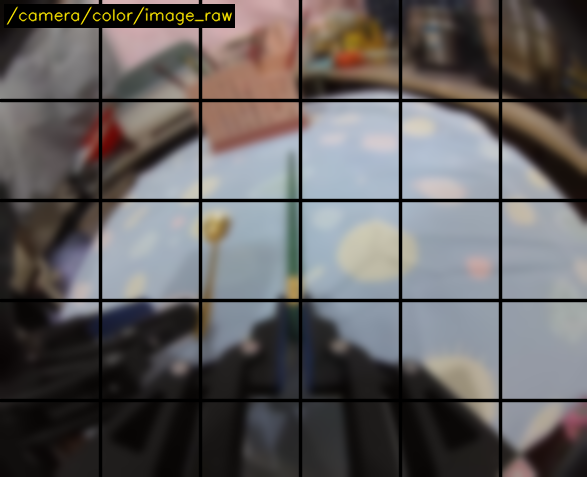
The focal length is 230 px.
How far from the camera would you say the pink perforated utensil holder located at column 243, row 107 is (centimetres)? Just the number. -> 31.4
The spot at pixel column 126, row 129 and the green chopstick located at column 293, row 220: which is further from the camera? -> spot at pixel column 126, row 129
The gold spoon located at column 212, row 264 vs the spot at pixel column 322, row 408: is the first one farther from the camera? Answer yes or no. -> yes
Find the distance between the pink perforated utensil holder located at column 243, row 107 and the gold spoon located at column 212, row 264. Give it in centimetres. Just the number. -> 27.8
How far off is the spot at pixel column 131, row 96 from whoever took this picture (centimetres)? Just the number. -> 60.8
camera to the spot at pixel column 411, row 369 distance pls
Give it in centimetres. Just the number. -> 6.2
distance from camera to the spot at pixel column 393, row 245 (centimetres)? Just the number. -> 14.0
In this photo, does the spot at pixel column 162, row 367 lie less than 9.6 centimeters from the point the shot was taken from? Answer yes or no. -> no
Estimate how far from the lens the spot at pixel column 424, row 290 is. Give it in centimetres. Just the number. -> 11.3
